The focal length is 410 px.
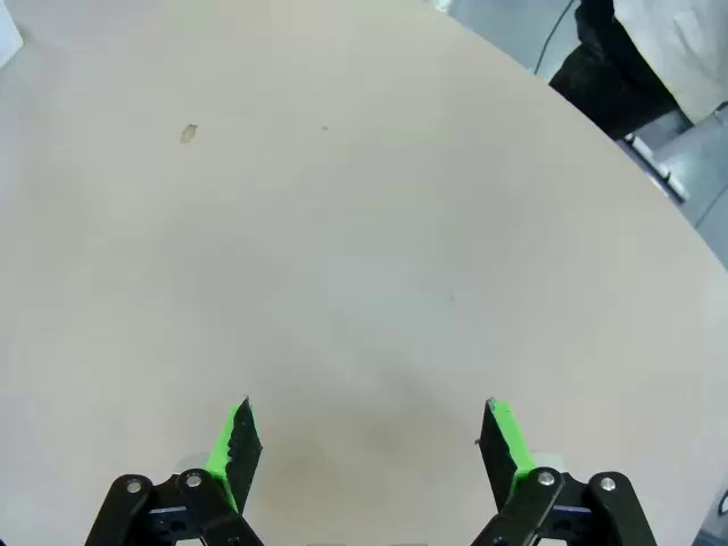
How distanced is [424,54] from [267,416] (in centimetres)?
29.8

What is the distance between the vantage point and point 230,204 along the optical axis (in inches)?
10.04

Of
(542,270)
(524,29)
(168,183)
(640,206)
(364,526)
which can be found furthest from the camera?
(524,29)

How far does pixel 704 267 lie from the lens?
0.311 metres

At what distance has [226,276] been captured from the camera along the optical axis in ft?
0.810

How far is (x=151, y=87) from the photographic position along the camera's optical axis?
0.860 feet

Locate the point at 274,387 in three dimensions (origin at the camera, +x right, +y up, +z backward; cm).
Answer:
(-5.5, -6.0, -23.9)

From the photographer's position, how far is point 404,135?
0.282 metres

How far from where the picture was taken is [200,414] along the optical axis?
229 mm

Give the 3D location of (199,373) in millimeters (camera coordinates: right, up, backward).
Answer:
(-101, -52, -234)

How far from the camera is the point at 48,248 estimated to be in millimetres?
231

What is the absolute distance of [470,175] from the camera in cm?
28.4

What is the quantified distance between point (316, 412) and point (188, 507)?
158mm

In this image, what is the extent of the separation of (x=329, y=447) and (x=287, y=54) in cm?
28.5

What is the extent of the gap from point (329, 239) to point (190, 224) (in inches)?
3.61

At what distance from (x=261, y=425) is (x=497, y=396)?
0.501 ft

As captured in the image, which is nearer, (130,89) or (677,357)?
(130,89)

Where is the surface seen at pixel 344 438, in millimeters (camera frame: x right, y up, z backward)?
(-13, -92, -239)

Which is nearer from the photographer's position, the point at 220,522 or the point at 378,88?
the point at 220,522

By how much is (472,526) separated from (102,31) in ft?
1.641

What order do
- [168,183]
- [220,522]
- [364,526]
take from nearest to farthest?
[220,522] → [364,526] → [168,183]

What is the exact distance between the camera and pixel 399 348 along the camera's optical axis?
0.834 feet
